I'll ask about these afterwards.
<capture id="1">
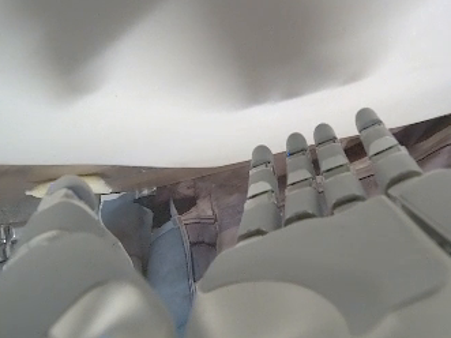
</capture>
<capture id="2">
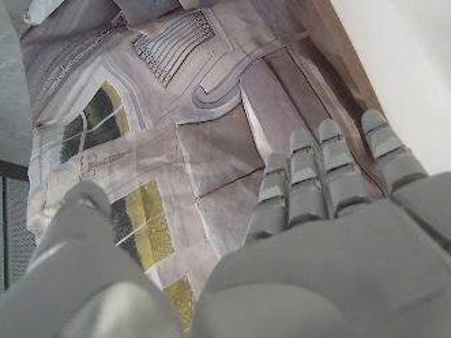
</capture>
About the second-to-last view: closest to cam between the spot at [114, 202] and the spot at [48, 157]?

The spot at [48, 157]

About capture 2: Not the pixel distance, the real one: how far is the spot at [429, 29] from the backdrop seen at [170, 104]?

61.4 centimeters

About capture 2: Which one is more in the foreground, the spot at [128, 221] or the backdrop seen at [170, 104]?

The spot at [128, 221]

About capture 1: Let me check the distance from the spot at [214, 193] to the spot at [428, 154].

49.9 centimeters

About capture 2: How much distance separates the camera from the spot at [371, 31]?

34.6 centimeters

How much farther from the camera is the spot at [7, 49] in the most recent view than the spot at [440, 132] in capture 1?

71.3 centimeters

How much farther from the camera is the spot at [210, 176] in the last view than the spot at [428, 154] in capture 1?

15.0 centimeters

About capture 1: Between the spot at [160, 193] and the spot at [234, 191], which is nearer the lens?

The spot at [234, 191]

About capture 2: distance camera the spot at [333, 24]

55.5 centimeters

